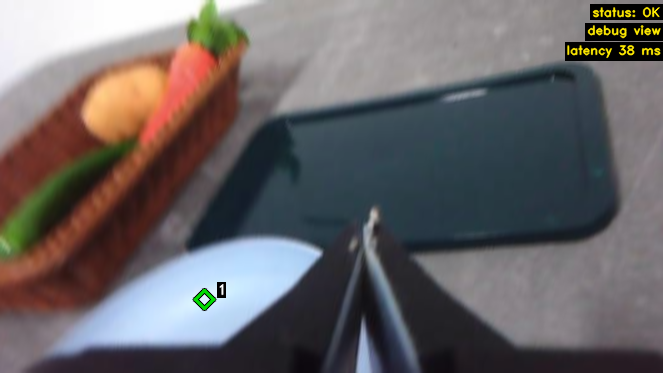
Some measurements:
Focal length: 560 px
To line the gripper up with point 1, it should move 3.7 inches to the left and 5.5 inches down.
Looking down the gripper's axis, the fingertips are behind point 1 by 6.5 inches.
